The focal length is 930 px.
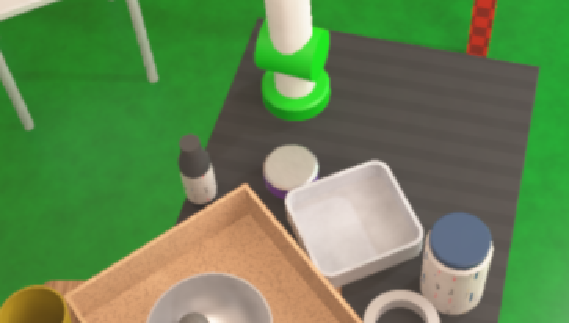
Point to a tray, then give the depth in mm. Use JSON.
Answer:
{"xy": [355, 223], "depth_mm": 1414}

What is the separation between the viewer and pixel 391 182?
1.420 meters

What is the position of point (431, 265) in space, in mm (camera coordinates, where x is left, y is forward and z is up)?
(-197, 1242, -140)

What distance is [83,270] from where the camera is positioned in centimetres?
245.2

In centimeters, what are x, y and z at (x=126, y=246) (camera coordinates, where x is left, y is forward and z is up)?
(41.5, 248.4, -22.5)

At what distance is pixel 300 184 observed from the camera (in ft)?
4.671

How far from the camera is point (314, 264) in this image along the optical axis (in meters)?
1.338

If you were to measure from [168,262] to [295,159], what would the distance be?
0.250 m

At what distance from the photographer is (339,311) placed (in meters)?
1.290

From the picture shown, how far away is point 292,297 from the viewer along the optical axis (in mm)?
1351

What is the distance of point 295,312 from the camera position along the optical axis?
4.384 ft

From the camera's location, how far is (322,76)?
1542mm
